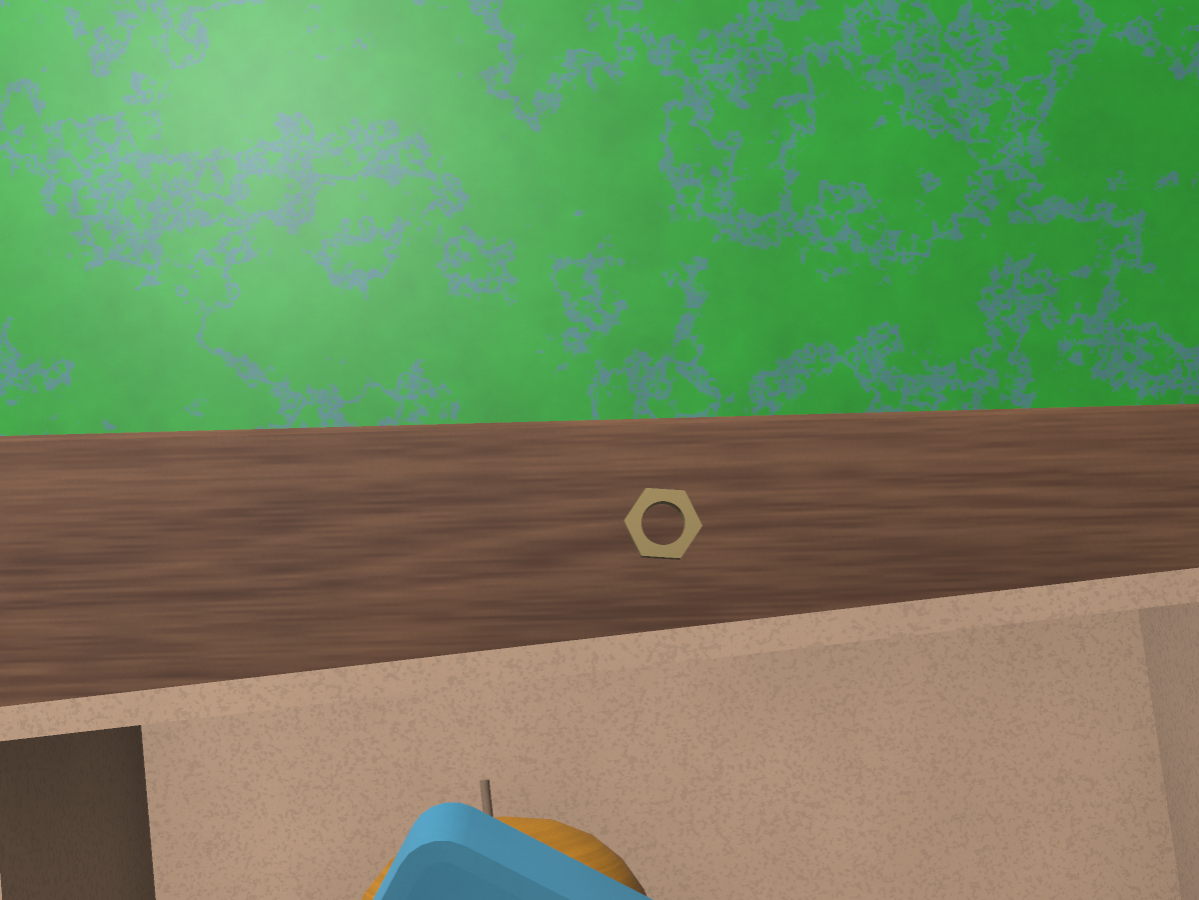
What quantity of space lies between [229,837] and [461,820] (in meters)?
0.13

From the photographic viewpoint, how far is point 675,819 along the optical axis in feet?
1.56

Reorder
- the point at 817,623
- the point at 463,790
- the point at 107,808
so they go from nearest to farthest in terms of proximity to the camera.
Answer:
the point at 817,623, the point at 107,808, the point at 463,790

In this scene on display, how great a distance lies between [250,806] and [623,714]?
10.9 cm

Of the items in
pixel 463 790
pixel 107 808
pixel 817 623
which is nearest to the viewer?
pixel 817 623

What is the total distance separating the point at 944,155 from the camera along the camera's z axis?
3.984 ft

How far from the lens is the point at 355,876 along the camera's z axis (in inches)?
18.69

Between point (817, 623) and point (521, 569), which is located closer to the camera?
point (817, 623)

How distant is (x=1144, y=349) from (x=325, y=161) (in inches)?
23.61

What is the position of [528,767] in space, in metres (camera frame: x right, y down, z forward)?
(-0.020, 0.090, 0.478)

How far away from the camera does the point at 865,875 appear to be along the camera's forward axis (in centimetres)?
47.4

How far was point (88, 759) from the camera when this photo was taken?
0.43 meters

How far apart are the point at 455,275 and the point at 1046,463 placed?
765 millimetres

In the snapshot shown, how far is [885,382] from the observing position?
1197mm

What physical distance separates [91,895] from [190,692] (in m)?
0.09

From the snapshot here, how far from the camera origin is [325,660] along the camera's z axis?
0.48m

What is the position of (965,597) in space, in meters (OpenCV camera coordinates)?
(0.079, 0.032, 0.366)

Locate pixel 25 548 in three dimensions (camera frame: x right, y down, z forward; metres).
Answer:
(-0.166, 0.028, 0.488)

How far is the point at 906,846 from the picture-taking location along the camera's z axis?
47.5 centimetres

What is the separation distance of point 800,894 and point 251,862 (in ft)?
0.51

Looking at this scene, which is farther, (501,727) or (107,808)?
(501,727)

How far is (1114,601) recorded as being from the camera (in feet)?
1.20
